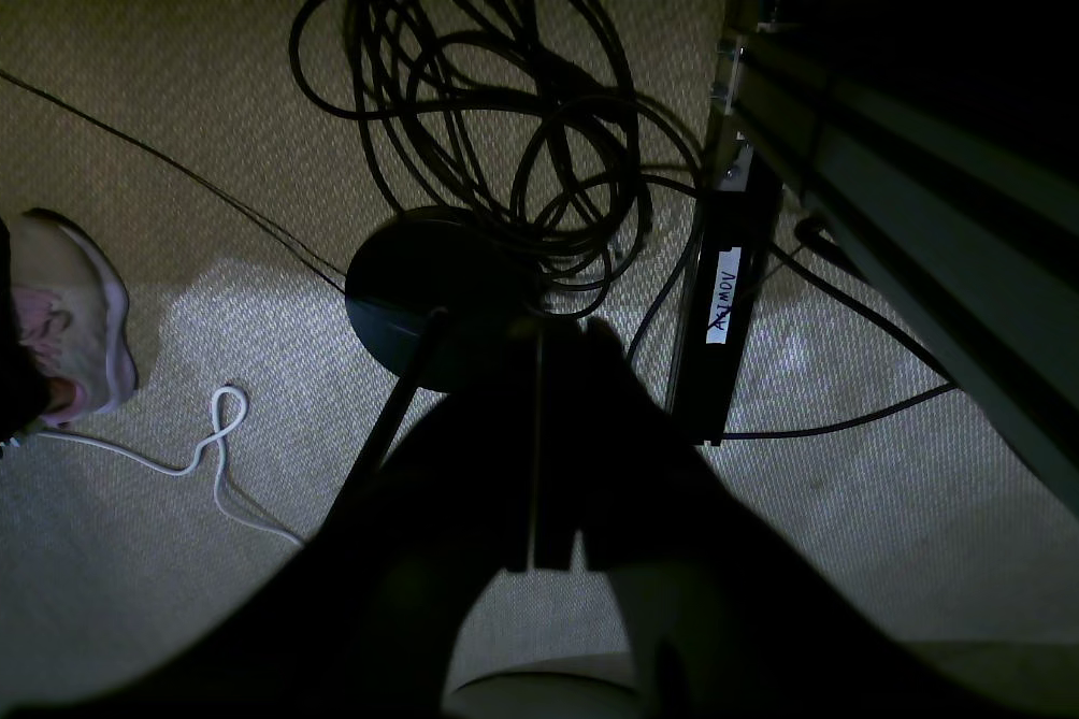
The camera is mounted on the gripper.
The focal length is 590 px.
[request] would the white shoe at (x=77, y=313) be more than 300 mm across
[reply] nope
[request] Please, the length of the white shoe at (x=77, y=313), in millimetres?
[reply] 295 mm
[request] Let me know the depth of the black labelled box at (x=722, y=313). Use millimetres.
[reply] 757 mm
